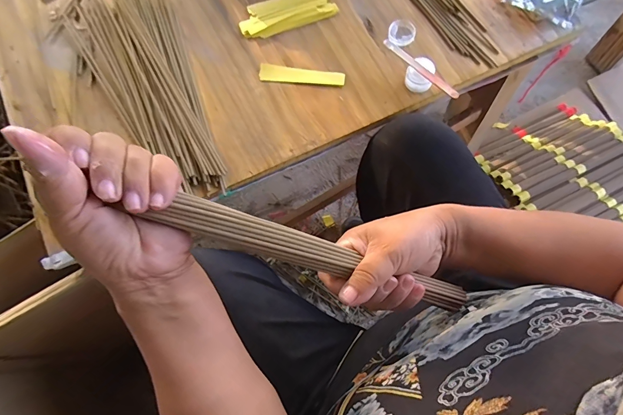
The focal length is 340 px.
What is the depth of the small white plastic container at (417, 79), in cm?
45.3
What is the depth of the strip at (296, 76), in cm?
46.4
